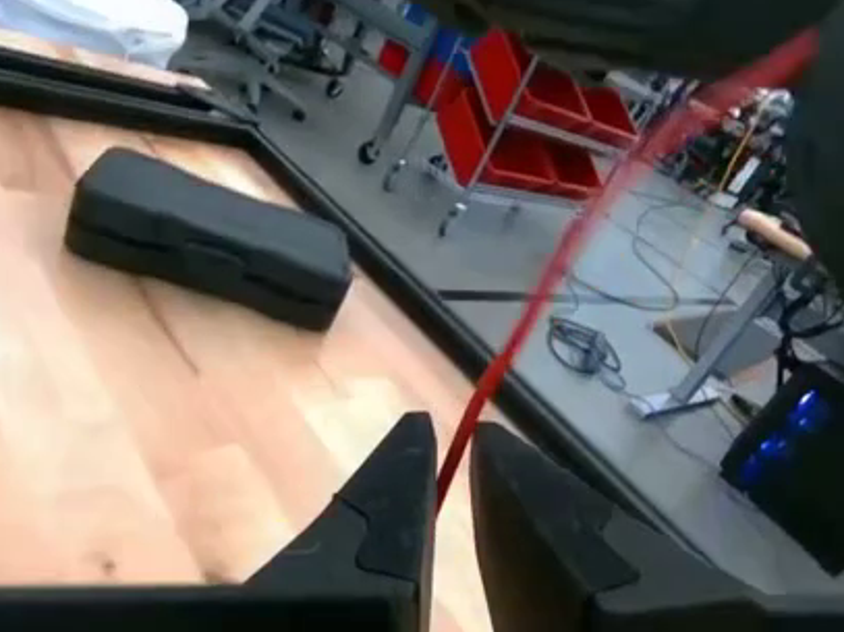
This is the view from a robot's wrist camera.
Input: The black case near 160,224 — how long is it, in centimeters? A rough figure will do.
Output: 15
